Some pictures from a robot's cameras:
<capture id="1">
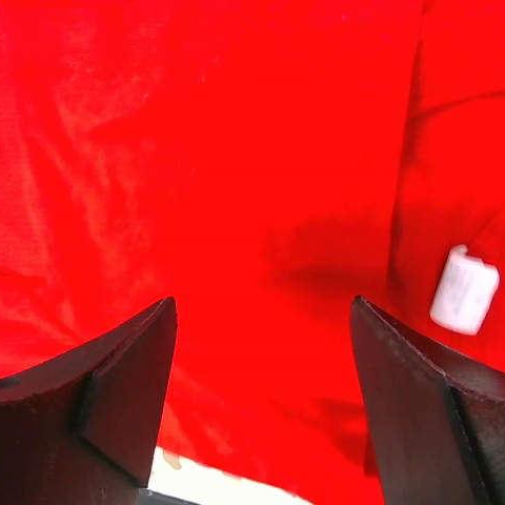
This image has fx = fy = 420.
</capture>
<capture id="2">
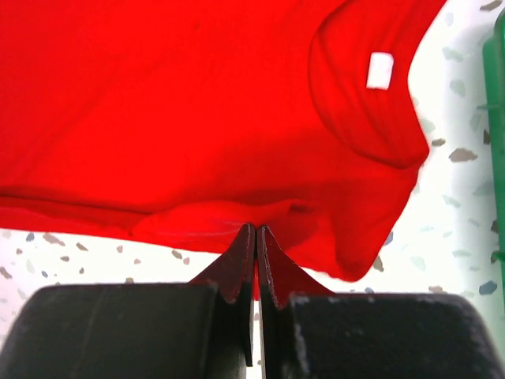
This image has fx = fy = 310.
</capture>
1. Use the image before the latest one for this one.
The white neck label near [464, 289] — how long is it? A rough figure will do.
It's about 3 cm long.
